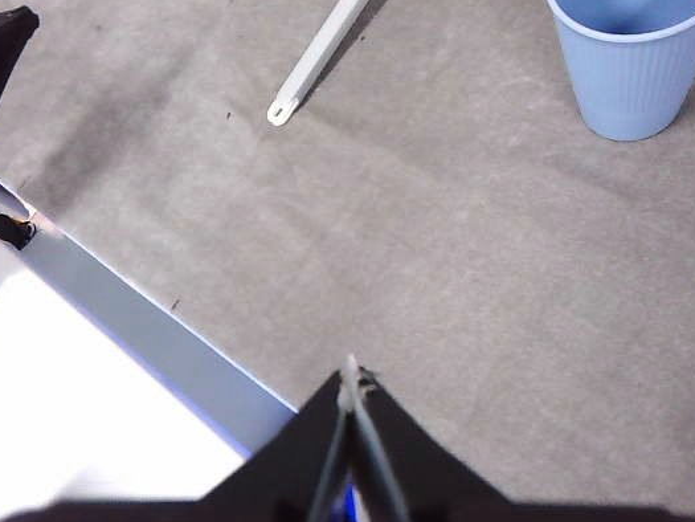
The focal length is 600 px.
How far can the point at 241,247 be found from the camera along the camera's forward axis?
1.410 feet

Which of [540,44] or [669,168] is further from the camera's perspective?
[540,44]

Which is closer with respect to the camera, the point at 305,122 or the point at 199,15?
the point at 305,122

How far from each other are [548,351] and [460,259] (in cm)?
7.7

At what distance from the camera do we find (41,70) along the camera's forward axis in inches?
23.04

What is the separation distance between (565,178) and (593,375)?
0.392 feet

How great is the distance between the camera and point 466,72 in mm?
413

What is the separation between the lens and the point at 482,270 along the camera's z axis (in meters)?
0.36

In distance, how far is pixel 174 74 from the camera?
1.696ft

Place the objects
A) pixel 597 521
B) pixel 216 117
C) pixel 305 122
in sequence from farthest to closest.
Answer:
1. pixel 216 117
2. pixel 305 122
3. pixel 597 521

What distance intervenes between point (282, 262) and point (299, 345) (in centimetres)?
6.1

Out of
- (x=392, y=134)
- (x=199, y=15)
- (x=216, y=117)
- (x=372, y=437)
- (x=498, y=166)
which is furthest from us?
(x=199, y=15)

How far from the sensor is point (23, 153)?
0.55 meters

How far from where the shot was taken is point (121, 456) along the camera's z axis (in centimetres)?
40.4

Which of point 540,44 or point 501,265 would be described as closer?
point 501,265

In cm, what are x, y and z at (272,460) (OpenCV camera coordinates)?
(-1.0, 2.6, 7.9)

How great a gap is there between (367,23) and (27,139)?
13.07 inches

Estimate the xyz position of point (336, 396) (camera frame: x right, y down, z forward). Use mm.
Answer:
(-2, 24, 107)

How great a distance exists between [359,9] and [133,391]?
0.33 metres

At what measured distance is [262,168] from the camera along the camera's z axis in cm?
44.8

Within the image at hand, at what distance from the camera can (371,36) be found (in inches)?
17.89

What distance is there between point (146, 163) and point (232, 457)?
0.25 meters

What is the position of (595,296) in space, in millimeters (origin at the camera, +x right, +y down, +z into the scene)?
(138, 20, 332)
